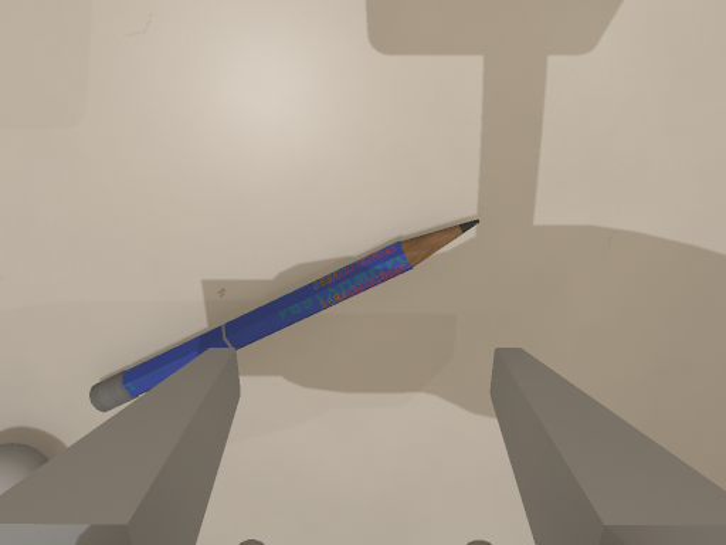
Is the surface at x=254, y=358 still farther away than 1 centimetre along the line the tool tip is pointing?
Yes.

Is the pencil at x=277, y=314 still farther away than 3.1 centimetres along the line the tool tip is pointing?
No.

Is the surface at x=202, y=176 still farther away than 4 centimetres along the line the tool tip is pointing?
No.

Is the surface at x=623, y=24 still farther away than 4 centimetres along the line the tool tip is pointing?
No.

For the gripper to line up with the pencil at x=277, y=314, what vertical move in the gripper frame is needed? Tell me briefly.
Estimate: 1.1 centimetres up.

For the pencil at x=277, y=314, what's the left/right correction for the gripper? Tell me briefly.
Approximately 2.8 centimetres left.

